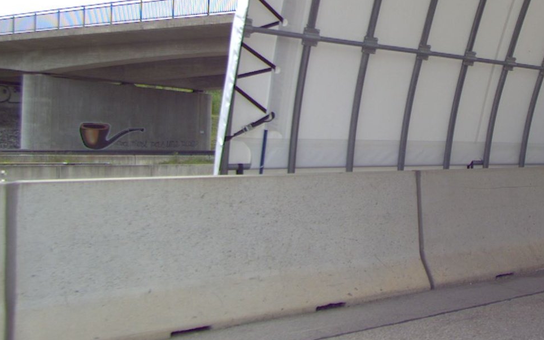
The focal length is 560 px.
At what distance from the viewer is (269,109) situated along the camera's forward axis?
217 inches

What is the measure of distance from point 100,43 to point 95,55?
0.83m

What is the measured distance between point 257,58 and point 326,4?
84 centimetres

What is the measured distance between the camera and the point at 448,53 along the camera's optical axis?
6165 millimetres

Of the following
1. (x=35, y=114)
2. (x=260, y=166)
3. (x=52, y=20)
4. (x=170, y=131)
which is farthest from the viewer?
(x=170, y=131)

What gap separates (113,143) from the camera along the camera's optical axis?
43.6 m

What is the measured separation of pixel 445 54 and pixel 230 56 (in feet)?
8.40

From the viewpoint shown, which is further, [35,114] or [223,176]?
[35,114]

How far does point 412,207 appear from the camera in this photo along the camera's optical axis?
18.0 ft

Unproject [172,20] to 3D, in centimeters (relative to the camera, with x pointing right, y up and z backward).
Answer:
(-491, 730, -2935)

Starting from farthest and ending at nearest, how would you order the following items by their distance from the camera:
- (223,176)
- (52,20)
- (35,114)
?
(35,114)
(52,20)
(223,176)

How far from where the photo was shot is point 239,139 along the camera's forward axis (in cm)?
551

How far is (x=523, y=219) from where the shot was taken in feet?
20.1

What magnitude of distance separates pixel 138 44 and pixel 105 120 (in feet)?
33.7

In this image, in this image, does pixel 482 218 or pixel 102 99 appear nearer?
pixel 482 218

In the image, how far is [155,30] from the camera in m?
31.1

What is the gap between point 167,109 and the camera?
45.2m

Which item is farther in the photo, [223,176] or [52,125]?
[52,125]

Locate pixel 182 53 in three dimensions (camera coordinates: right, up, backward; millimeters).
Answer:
(-4861, 6227, -32176)

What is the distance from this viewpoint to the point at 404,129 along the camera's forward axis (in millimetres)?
6182

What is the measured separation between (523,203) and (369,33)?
2.68 meters

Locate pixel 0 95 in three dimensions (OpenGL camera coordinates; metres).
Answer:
(-26.30, 7.26, -60.79)

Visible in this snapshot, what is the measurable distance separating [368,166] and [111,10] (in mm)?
29554
